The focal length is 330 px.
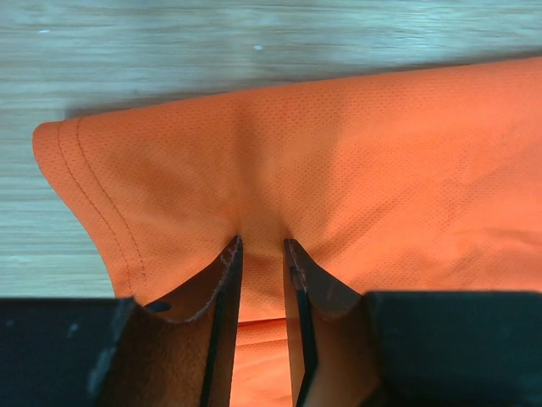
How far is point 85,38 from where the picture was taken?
0.360ft

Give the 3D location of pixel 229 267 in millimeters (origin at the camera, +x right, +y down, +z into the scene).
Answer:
(-14, 20, 107)

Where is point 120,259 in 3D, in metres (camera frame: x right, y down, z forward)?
(-0.065, 0.023, 0.143)

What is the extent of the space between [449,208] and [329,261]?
2.23 inches

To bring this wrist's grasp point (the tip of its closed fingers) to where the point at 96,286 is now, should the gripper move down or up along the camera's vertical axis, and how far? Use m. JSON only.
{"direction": "down", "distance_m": 0.021}

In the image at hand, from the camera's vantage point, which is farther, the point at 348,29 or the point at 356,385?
the point at 348,29

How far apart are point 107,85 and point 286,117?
0.065 m

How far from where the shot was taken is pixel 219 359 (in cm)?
7.7

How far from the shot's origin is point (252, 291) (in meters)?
0.154

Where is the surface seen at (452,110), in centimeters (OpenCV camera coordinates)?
(6.6, -3.4, 12.0)

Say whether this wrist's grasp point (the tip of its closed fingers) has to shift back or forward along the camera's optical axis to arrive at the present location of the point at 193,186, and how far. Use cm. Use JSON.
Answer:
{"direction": "back", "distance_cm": 1.8}

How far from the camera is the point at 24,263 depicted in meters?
0.154

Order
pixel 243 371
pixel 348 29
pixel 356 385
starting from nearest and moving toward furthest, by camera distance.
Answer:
pixel 356 385 < pixel 348 29 < pixel 243 371

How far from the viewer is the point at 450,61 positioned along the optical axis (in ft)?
0.384

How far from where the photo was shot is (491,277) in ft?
0.536

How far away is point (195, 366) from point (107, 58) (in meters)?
0.106

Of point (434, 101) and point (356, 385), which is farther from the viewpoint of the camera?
point (434, 101)

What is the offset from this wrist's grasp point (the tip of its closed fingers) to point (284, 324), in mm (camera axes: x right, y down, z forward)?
(10, 41, 17)

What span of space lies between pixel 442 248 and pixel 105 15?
0.163 meters

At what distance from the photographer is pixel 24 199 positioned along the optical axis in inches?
5.43

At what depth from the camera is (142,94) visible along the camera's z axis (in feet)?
0.391

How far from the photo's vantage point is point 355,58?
116 millimetres

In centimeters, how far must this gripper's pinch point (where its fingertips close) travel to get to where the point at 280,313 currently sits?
3.7

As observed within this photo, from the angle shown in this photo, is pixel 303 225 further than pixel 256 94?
Yes

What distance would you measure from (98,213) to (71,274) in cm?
4.8

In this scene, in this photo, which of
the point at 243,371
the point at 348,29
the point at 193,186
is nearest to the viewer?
the point at 348,29

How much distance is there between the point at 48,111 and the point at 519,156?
7.19 inches
